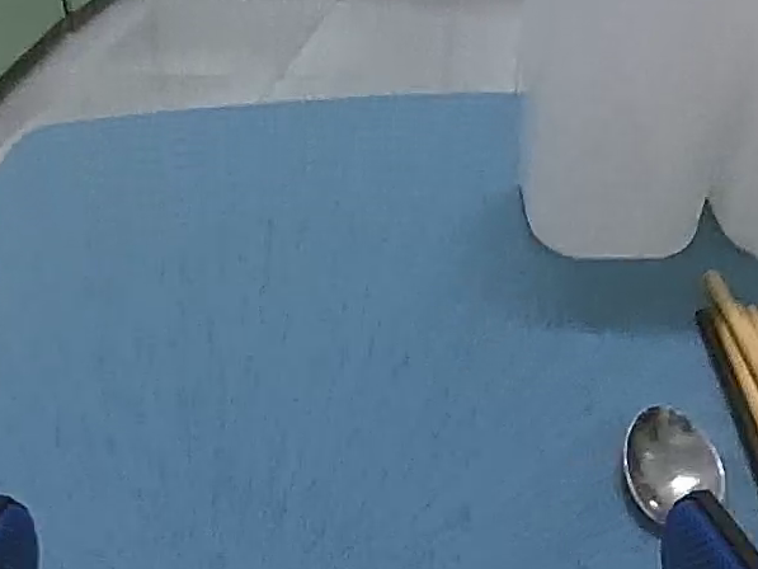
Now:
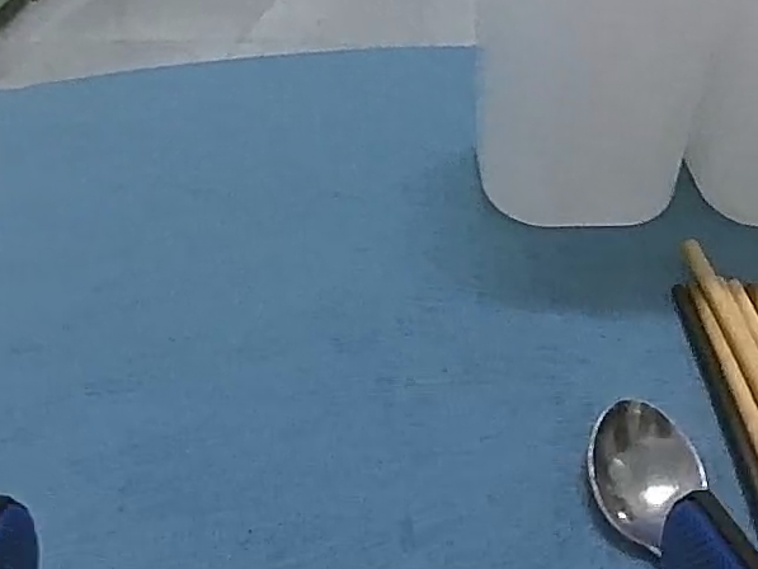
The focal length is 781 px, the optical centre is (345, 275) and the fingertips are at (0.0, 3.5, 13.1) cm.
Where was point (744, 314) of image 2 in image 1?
out of view
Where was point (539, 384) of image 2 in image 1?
[573, 398]
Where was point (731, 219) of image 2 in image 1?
[748, 251]
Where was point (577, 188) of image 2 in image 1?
[611, 224]
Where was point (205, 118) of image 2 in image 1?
[270, 155]
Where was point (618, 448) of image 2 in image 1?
[650, 445]
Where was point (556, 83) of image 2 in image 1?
[594, 131]
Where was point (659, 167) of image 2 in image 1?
[684, 205]
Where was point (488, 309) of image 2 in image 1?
[526, 330]
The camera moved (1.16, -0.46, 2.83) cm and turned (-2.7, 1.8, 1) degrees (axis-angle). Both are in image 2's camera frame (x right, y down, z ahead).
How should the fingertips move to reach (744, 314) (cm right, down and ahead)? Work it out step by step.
In image 1: out of view, so can't triangulate
Depth by eye ≈ 20.5 cm
Right of the camera ≈ 11.6 cm
Down from the camera ≈ 1.1 cm
From the fingertips = (right, down, depth) - fingertips = (11.6, 1.1, 20.5) - (0.0, 3.5, 13.1) = (11.6, -2.4, 7.4) cm
Between the fingers? no
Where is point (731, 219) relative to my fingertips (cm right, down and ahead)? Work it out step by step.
In image 1: (748, 251)
Lens distortion: too large to triangulate
Depth by eye ≈ 24.2 cm
Right of the camera ≈ 13.1 cm
Down from the camera ≈ -1.9 cm
From the fingertips = (right, down, depth) - fingertips = (13.1, -1.9, 24.2) - (0.0, 3.5, 13.1) = (13.1, -5.4, 11.1) cm
Between the fingers? no
